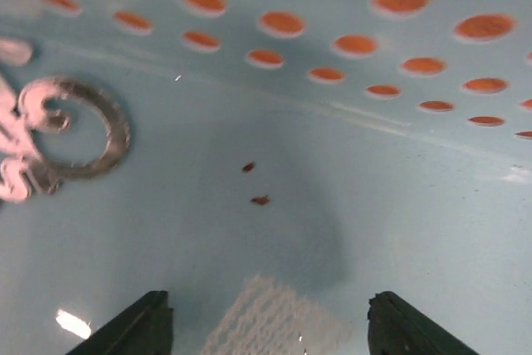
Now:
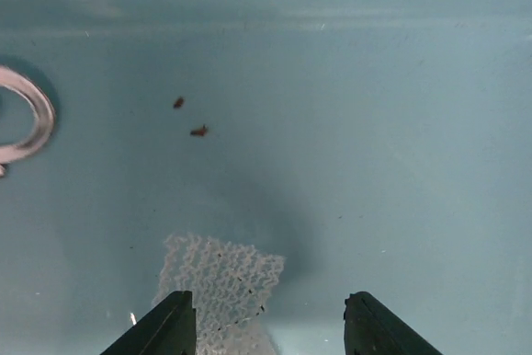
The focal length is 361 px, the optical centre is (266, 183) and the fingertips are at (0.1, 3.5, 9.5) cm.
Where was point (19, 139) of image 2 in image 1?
[84, 160]
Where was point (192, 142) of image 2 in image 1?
[251, 208]
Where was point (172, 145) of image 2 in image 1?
[230, 207]
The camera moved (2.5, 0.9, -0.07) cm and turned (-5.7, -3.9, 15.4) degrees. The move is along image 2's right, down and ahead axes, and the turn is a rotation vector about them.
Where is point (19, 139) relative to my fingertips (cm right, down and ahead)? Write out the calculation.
Match in image 1: (84, 160)
Lens distortion: small
Corrected for the turn = (84, 160) rotated by (5.7, 3.9, -15.4) degrees = (109, 170)
Parallax in x = 109 - 19 = 90 px
Pixels from centre = 109 - 266 = -157 px
Depth = (focal length * move right - pixels from centre * move ahead) / parallax = (361 * 2.5 - (-157) * (-0.07)) / 90 = (902.5 - 10.99) / 90 = 891.51 / 90 = 9.9 cm
Right of the camera = (x - centre x) * depth / focal length = (19 - 266) * 9.9 / 361 = -6.8 cm
Down from the camera = (y - centre y) * depth / focal length = (139 - 183) * 9.9 / 361 = -1.2 cm
Offset = (right, down, depth) - fingertips = (-6.8, -1.2, 9.9) - (0.1, 3.5, 9.5) = (-6.9, -4.7, 0.4) cm
If I closed now, would that point be between the fingertips? no
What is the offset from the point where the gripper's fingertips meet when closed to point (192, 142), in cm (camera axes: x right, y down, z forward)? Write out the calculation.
Match in image 1: (251, 208)
Lens distortion: small
Corrected for the turn = (251, 208) rotated by (5.7, 3.9, -15.4) degrees = (278, 172)
Parallax in x = 278 - 192 = 86 px
Pixels from centre = 278 - 266 = 12 px
Depth = (focal length * move right - pixels from centre * move ahead) / parallax = (361 * 2.5 - 12 * (-0.07)) / 86 = (902.5 - (-0.84)) / 86 = 903.34 / 86 = 10.5 cm
Right of the camera = (x - centre x) * depth / focal length = (192 - 266) * 10.5 / 361 = -2.2 cm
Down from the camera = (y - centre y) * depth / focal length = (142 - 183) * 10.5 / 361 = -1.2 cm
Offset = (right, down, depth) - fingertips = (-2.2, -1.2, 10.5) - (0.1, 3.5, 9.5) = (-2.3, -4.7, 1.0) cm
If I closed now, would that point be between the fingertips? no
